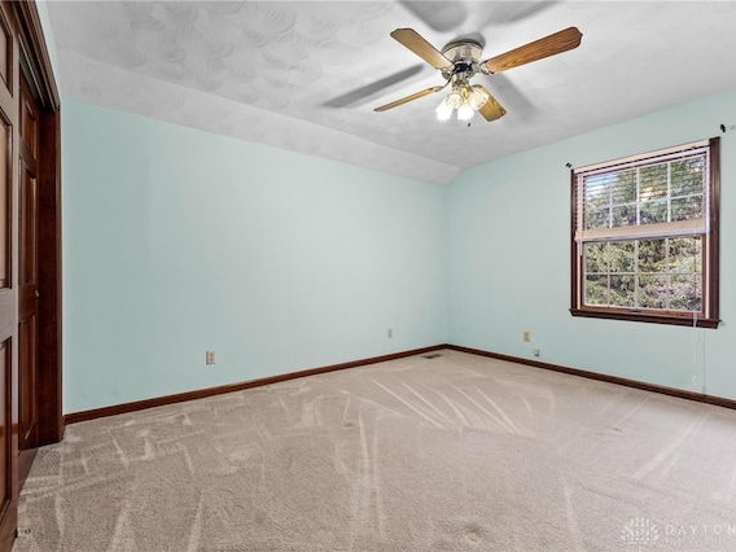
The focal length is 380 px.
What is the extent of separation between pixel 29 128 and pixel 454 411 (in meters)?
3.42

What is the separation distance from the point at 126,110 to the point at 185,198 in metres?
0.77

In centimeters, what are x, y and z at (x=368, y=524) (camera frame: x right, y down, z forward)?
(0, 110, 167)

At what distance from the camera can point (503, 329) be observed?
480cm

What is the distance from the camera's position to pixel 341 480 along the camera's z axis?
2.00 m

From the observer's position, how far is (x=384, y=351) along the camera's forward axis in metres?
4.73

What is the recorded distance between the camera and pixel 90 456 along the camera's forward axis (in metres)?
2.16

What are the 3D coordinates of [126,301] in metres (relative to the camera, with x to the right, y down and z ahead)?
(-1.91, 0.20, 2.87)

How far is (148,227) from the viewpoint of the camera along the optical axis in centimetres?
296

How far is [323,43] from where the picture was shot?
2355 mm

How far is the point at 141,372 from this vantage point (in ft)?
9.62

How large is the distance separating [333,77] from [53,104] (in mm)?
1809

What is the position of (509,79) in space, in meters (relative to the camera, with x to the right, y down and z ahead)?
(1.06, -1.48, 2.88)

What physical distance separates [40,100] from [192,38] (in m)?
0.97

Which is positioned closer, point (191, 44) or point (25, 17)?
point (25, 17)

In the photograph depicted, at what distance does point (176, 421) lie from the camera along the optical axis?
2.70 meters

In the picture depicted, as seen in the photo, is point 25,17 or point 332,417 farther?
point 332,417

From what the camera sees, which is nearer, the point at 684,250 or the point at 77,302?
the point at 77,302

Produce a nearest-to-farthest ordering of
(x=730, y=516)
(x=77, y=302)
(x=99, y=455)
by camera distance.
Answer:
(x=730, y=516) → (x=99, y=455) → (x=77, y=302)

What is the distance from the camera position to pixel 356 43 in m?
2.37

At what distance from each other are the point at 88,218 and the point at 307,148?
2075 mm

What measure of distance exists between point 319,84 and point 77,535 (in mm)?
3031

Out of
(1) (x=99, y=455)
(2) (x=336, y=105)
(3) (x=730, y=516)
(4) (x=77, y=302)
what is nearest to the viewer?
(3) (x=730, y=516)
